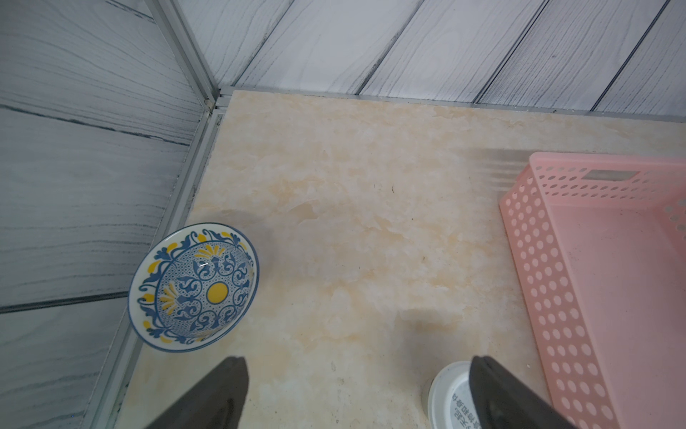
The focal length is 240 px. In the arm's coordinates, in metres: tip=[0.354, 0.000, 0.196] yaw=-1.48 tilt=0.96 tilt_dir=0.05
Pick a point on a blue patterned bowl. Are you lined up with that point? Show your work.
Blue patterned bowl: pixel (194, 285)
Where the gripper would land if it went straight down: (339, 361)
Offset right in the image ≈ -0.167 m
Offset up in the image ≈ 0.071 m
Image right, in the arm's axes = (cos(yaw), sin(yaw)) = (cos(-1.48), sin(-1.48)) = (0.091, -0.996)
Image up, in the arm's axes = (-sin(yaw), cos(yaw)) = (0.996, 0.091)
Move = offset right × image right + offset up × image up = -0.167 × (0.091, -0.996) + 0.071 × (0.996, 0.091) = (0.056, 0.173) m
Target = tip + move = (0.354, 0.000) + (0.056, 0.173) = (0.410, 0.173) m
Distance to move = √(0.056² + 0.173²) = 0.182 m
Lined up (within 0.02 m)? 0.182 ≥ 0.02, so no
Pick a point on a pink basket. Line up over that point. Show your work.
Pink basket: pixel (594, 212)
Where the gripper would land if it went straight down: (339, 361)
Offset right in the image ≈ 0.368 m
Offset up in the image ≈ 0.180 m
Image right, in the arm's axes = (cos(yaw), sin(yaw)) = (cos(-1.48), sin(-1.48)) = (0.091, -0.996)
Image up, in the arm's axes = (-sin(yaw), cos(yaw)) = (0.996, 0.091)
Move = offset right × image right + offset up × image up = 0.368 × (0.091, -0.996) + 0.180 × (0.996, 0.091) = (0.213, -0.350) m
Target = tip + move = (0.354, 0.000) + (0.213, -0.350) = (0.567, -0.350) m
Distance to move = √(0.213² + (-0.350)²) = 0.410 m
Lined up already (within 0.02 m)? 0.410 ≥ 0.02, so no
